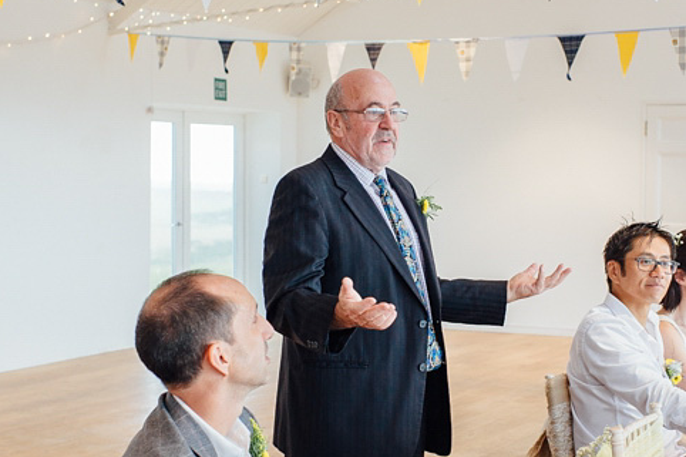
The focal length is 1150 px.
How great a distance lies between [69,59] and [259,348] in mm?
8198

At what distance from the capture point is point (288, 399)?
10.5 ft

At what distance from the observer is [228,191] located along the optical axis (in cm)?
1224

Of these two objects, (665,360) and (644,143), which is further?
(644,143)

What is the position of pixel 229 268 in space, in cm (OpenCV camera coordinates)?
(-119, 42, 1234)

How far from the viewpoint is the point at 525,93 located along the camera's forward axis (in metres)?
11.5

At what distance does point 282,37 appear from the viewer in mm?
12478

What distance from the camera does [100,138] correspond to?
10317 millimetres

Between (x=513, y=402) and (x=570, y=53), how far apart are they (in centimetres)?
317

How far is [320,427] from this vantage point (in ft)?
10.1

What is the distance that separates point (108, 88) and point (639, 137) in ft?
16.2

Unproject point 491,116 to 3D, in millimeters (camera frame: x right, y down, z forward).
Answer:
(1526, -1153, 11701)

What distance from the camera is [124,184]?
10602 mm

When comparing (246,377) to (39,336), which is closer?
(246,377)

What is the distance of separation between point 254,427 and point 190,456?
1.33 ft

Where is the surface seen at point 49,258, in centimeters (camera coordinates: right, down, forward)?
(-245, 25, 984)

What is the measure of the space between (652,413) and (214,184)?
9.46 m

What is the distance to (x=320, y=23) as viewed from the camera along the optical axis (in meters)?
12.5

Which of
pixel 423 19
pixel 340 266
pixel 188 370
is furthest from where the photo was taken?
pixel 423 19

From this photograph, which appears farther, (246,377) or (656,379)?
(656,379)

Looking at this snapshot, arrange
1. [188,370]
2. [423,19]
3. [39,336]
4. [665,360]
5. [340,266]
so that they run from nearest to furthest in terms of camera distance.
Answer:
[188,370] < [340,266] < [665,360] < [39,336] < [423,19]

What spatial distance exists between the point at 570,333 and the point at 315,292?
9001mm

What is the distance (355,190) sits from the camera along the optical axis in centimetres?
318
